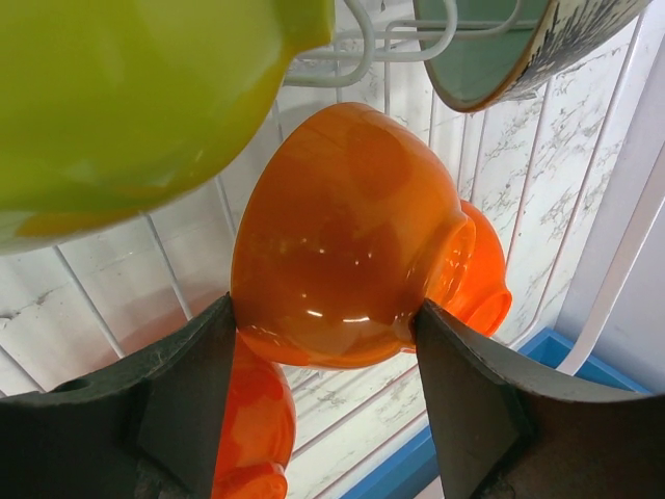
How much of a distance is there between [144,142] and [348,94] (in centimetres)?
16.4

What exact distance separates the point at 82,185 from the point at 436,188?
0.121m

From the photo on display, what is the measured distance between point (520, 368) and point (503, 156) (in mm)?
266

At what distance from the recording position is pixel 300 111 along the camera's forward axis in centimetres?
19.1

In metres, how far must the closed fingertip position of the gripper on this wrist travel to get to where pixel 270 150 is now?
0.084

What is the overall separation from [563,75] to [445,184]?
233 mm

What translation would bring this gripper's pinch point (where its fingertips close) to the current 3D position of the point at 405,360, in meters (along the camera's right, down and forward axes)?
(0.072, 0.082, 0.231)

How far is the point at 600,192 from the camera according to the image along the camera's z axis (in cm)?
47.3

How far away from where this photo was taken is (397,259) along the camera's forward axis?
0.137 meters

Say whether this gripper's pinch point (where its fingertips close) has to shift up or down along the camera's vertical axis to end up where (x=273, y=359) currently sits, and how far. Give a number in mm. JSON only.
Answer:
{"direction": "down", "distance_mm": 19}

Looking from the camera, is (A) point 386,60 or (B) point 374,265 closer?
(B) point 374,265

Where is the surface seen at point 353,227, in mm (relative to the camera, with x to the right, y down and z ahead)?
(8, -8, 135)

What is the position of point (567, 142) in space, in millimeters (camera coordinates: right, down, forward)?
(215, -98, 365)

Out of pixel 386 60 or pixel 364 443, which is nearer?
pixel 386 60

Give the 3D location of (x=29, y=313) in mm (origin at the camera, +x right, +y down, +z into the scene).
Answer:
(-121, 25, 161)

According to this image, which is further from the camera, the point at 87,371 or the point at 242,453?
the point at 87,371

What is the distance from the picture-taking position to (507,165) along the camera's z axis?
323mm

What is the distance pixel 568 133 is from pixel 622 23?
0.304m

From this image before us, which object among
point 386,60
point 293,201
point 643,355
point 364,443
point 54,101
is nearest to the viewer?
point 54,101

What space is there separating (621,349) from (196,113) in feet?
2.212

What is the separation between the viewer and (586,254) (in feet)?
1.767

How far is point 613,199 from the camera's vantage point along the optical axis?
0.480 m

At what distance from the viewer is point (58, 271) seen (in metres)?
0.161

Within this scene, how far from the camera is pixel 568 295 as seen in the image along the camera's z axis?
58.8 centimetres

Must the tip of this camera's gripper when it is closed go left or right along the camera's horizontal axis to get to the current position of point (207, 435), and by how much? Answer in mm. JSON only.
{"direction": "left", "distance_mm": 32}

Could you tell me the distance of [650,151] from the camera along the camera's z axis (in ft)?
1.406

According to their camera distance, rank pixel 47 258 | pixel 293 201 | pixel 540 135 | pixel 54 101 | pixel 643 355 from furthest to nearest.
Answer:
1. pixel 643 355
2. pixel 540 135
3. pixel 47 258
4. pixel 293 201
5. pixel 54 101
